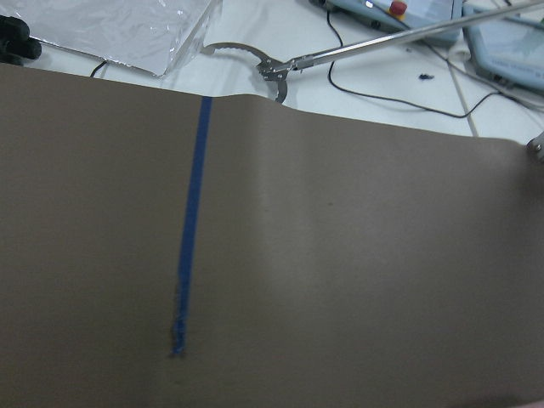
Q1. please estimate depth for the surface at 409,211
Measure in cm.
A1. 36.9

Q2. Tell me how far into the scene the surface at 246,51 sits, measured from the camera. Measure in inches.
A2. 24.4

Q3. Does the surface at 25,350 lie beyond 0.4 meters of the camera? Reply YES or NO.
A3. NO

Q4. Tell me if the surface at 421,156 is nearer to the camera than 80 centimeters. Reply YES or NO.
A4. YES

